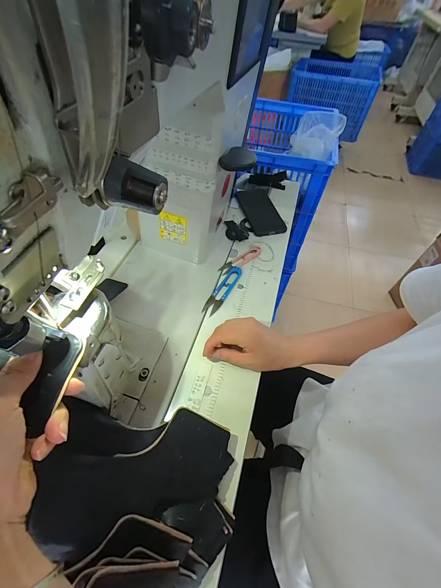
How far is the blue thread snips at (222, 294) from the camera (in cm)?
46.7
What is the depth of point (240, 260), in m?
0.509
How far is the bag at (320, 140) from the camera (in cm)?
70.4
